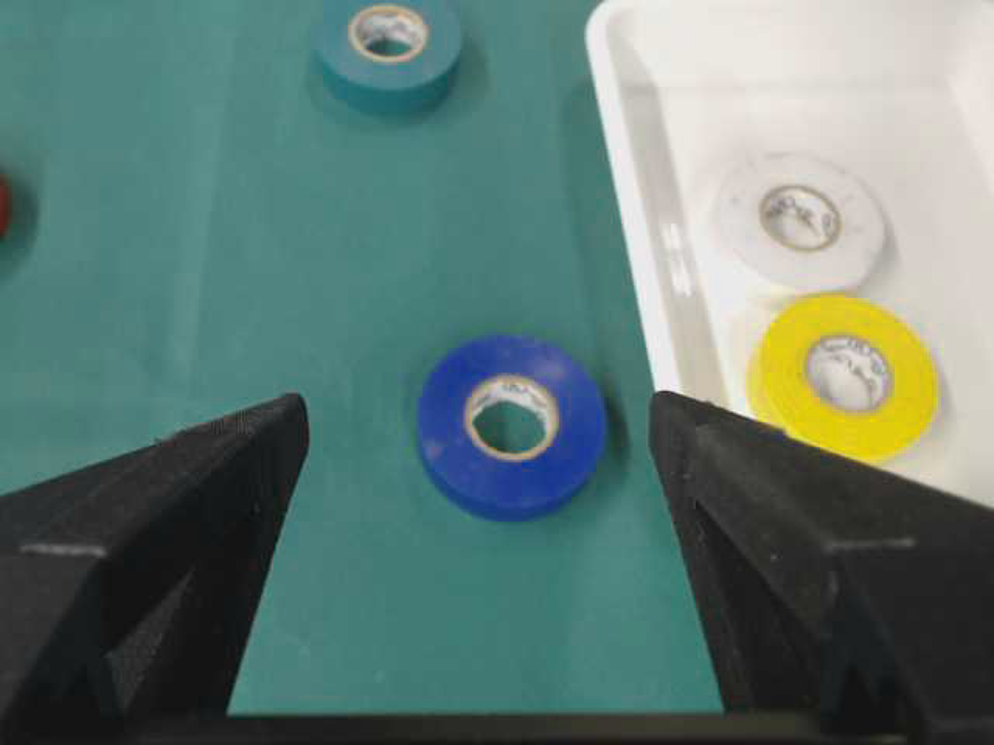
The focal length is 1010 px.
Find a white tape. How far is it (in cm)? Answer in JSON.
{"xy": [802, 224], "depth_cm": 45.7}
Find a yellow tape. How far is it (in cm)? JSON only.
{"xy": [844, 376], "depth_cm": 42.1}
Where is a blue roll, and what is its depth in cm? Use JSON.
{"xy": [494, 485], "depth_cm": 37.8}
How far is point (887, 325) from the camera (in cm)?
41.9
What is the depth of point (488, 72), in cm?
49.4
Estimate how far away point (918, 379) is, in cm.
41.0
